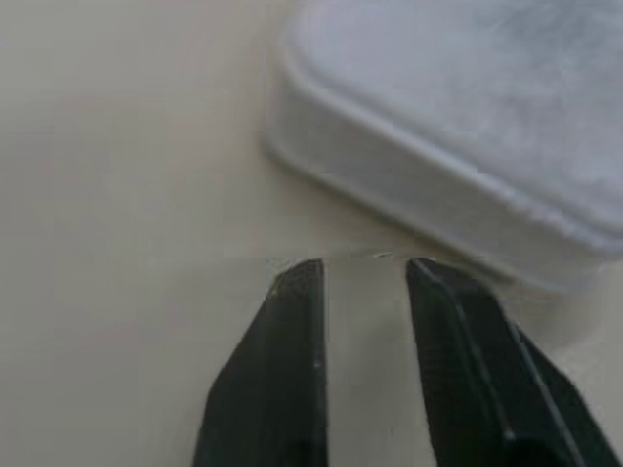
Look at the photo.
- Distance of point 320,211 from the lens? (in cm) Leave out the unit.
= 11.6
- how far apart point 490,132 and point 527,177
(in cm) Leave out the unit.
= 1.0
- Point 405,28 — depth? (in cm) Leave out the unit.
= 10.3
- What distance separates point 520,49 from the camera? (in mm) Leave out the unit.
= 106
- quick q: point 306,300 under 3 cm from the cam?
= no
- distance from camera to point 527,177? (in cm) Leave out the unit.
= 9.0
